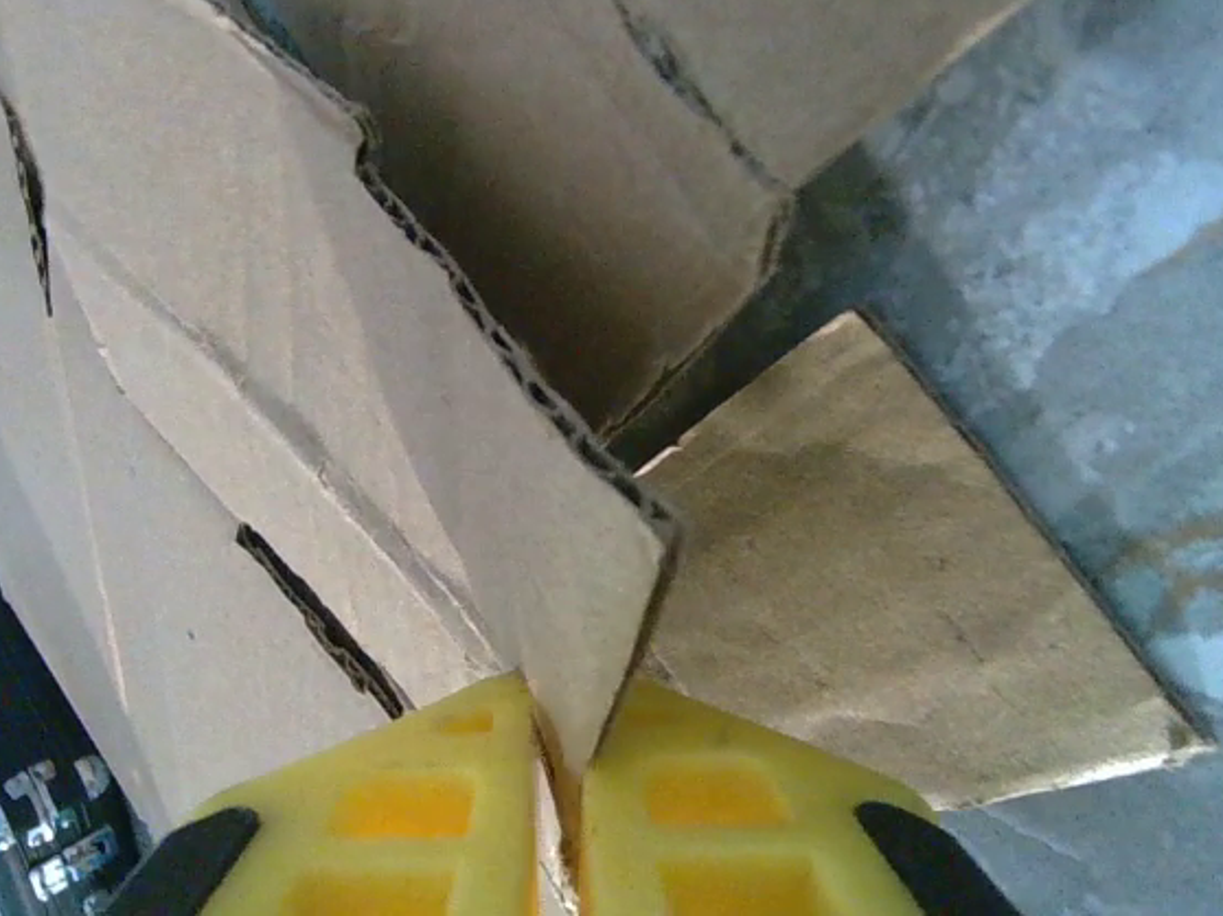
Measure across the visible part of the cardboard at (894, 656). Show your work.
Real span ≈ 4.4 cm
Edge pixels: (706, 420), (1005, 796)
Span in the image = √((1005 − 706)² + (796 − 420)²) = 480 px
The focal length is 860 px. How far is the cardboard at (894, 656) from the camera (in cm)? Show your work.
Depth = focal length × real span ÷ span in the image = 860 × 4.4 ÷ 480 = 7.9 cm
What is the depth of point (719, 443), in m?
0.088
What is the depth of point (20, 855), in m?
0.430
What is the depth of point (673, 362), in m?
0.090
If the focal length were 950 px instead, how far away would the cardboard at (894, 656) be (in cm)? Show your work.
Depth = focal length × real span ÷ span in the image = 950 × 4.4 ÷ 480 = 8.7 cm
